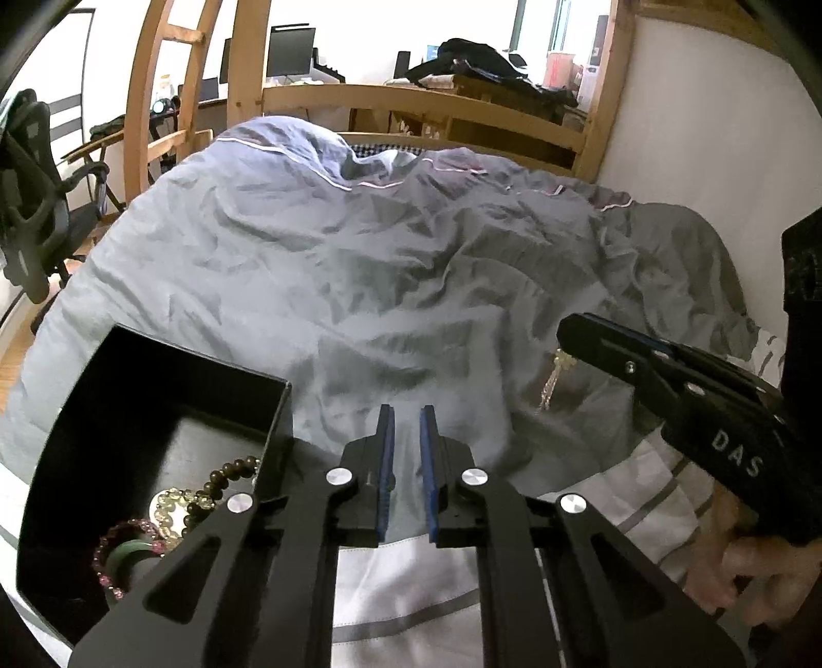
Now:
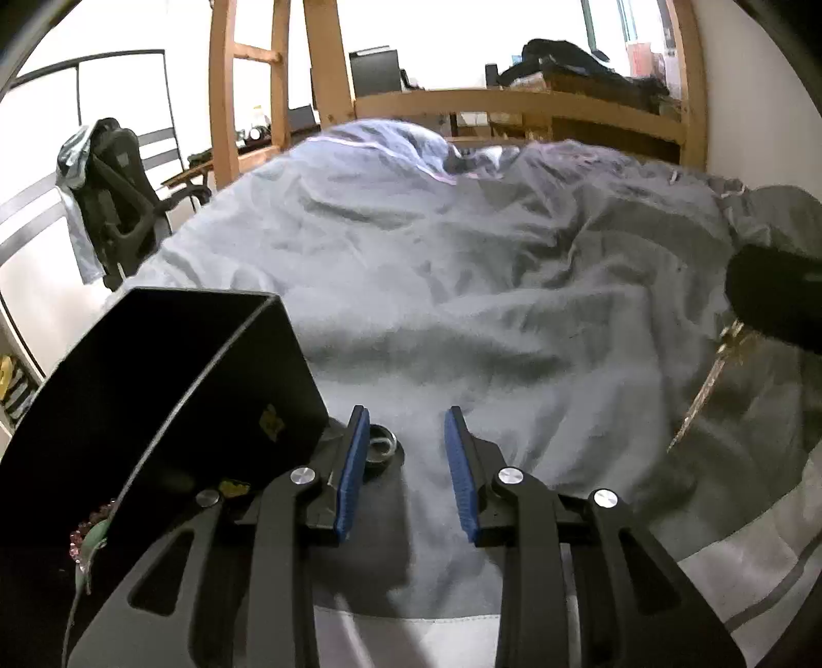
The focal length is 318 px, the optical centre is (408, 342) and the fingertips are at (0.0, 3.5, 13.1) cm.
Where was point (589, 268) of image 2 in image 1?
[459, 288]
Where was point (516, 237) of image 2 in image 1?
[400, 263]
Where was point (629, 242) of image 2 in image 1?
[496, 268]
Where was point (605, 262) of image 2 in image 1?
[474, 284]
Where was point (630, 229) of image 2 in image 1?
[498, 257]
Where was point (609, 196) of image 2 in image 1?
[486, 223]
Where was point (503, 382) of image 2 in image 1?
[391, 388]
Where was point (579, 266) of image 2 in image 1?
[451, 285]
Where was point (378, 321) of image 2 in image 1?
[297, 345]
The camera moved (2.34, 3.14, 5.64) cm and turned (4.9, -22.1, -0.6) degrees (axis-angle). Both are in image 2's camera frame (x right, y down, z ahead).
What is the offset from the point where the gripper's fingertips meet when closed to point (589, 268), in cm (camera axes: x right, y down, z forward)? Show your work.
In image 1: (459, 288)
Lens distortion: too large to triangulate
Depth by eye ≈ 21.0 cm
Right of the camera ≈ 13.8 cm
Down from the camera ≈ -5.6 cm
From the fingertips = (right, down, depth) − fingertips = (13.8, -5.6, 21.0) − (0.0, 3.5, 13.1) = (13.8, -9.1, 7.9) cm
Would closing now pinch that exact spot? no
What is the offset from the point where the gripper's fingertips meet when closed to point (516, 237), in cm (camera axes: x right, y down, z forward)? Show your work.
In image 1: (400, 263)
Lens distortion: too large to triangulate
Depth by eye ≈ 23.1 cm
Right of the camera ≈ 8.5 cm
Down from the camera ≈ -8.2 cm
From the fingertips = (right, down, depth) − fingertips = (8.5, -8.2, 23.1) − (0.0, 3.5, 13.1) = (8.5, -11.7, 10.0) cm
Would closing now pinch that exact spot? no
